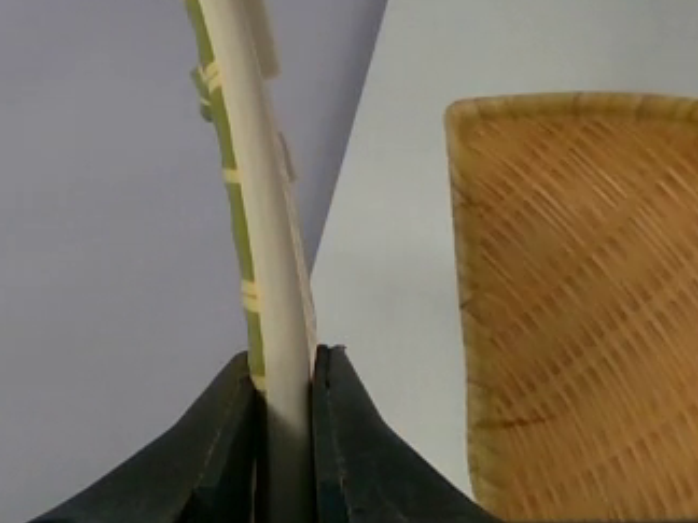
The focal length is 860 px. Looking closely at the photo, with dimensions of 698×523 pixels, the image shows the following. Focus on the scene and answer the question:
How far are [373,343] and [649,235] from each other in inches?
12.13

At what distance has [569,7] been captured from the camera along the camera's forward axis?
544 mm

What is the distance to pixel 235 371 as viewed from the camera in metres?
0.132

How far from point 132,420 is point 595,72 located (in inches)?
18.81

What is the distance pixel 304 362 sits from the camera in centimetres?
12.2

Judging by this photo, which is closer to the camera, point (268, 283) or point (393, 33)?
point (268, 283)

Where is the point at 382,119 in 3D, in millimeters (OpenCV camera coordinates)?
(27, -117, 704)

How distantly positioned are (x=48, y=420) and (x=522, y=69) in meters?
0.469

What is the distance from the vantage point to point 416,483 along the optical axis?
0.089 meters

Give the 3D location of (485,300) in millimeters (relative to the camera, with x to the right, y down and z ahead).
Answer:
(66, 19, 416)

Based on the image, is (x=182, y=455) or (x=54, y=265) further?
(x=54, y=265)

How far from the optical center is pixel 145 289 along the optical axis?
0.716 meters

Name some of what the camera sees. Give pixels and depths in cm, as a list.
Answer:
- round plates (694, 306): 35.6 cm

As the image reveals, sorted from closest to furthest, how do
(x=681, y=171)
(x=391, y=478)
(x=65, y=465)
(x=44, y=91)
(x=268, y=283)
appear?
(x=391, y=478)
(x=268, y=283)
(x=681, y=171)
(x=44, y=91)
(x=65, y=465)

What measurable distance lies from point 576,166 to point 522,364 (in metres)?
0.097

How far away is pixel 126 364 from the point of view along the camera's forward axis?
72.4 centimetres

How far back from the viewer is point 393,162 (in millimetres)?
678

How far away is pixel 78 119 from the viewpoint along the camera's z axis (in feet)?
2.153
